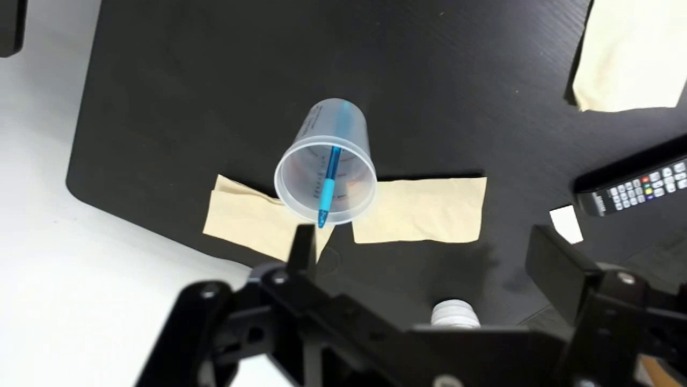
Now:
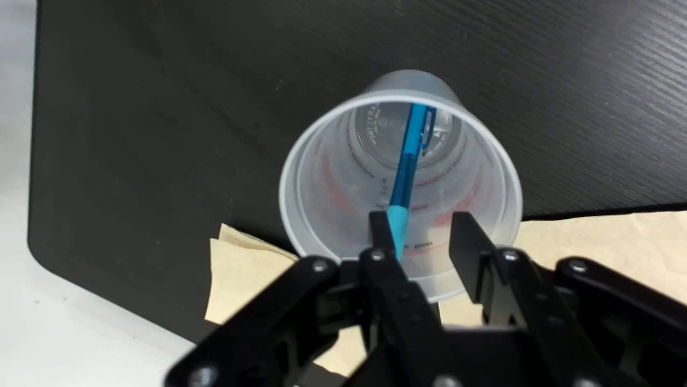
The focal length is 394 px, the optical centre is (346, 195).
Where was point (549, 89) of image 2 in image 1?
[411, 113]
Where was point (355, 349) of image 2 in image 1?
hidden
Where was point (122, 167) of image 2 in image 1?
[147, 136]
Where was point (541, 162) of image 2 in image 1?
[407, 149]
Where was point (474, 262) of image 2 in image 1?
on the gripper
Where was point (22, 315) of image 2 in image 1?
[45, 231]
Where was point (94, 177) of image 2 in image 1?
[125, 141]
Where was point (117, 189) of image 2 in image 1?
[143, 150]
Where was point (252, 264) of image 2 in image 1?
[239, 202]
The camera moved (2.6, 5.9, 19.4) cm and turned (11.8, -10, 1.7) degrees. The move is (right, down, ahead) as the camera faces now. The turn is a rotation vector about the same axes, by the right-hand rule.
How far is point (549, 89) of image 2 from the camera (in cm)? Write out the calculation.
Same point in image 1: (411, 113)
Lens distortion: small
Corrected for the turn = (411, 113) rotated by (-11.8, 10, -1.7) degrees = (481, 191)
Disparity in y = 191 - 89 = 102 px
Pixels from centre = 191 - 195 = -4 px
Depth = (focal length × move down - pixels from centre × move ahead) / disparity = (394 × 5.9 - (-4) × 19.4) / 102 = (2324.6 - (-77.6)) / 102 = 2402.2 / 102 = 23.6 cm
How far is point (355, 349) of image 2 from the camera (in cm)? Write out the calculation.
Same point in image 1: hidden, so can't triangulate
Estimated depth ≈ 35.3 cm
